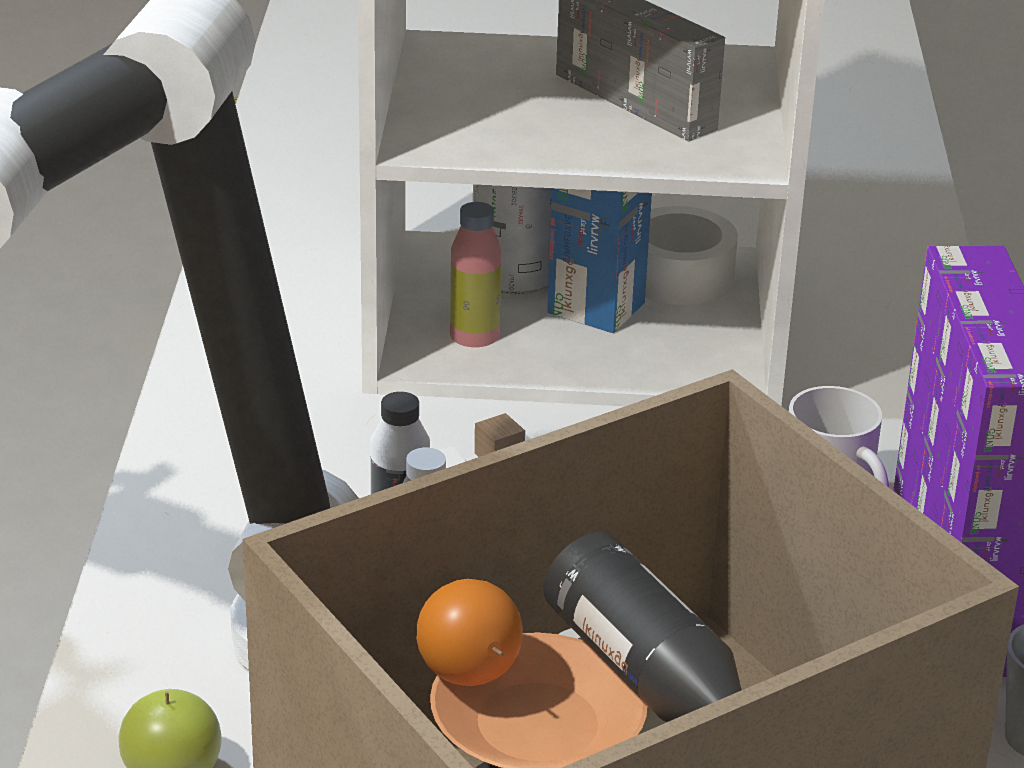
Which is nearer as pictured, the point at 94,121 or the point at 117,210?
the point at 94,121

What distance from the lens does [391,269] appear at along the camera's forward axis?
7.022 feet

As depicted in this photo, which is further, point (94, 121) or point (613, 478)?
point (613, 478)

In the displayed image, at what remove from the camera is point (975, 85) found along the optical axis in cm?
445.1

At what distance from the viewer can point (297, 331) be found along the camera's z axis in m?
2.143

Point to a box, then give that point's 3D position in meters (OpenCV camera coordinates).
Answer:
[969, 407], at (0.325, 0.017, 1.653)

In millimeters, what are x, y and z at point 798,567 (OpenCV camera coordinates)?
(206, 132, 1675)

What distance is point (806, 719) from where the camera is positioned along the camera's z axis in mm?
1426

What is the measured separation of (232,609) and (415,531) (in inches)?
9.16

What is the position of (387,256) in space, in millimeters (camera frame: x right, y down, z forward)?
(-112, -115, 2091)

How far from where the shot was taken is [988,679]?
4.987 ft

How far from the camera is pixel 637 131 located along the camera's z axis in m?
2.000

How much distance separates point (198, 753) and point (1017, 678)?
0.576 metres

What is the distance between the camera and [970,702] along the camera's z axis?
4.991 feet

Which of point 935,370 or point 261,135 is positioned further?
point 261,135

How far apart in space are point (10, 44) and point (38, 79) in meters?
0.171

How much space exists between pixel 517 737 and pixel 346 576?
0.161 m

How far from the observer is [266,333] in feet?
5.245
